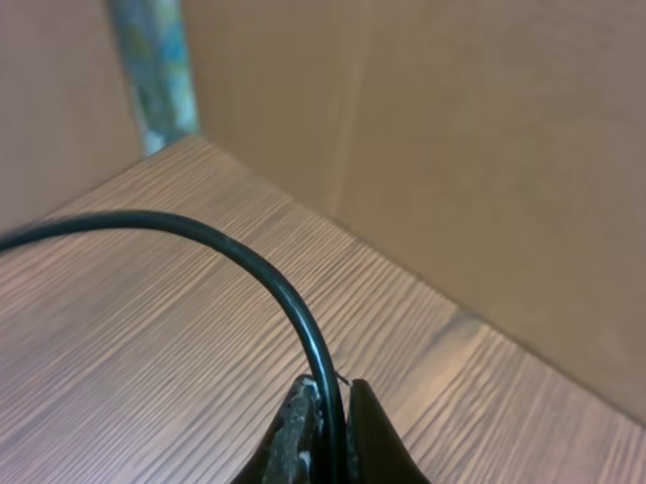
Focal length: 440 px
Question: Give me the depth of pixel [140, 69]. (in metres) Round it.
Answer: 0.47 m.

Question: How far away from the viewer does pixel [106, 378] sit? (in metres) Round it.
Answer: 0.36 m.

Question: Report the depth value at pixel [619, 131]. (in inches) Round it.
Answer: 9 in.

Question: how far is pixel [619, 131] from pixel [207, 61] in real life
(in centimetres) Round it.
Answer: 38 cm.

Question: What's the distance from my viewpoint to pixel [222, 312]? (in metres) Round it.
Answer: 0.40 m.

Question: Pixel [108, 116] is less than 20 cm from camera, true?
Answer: No.

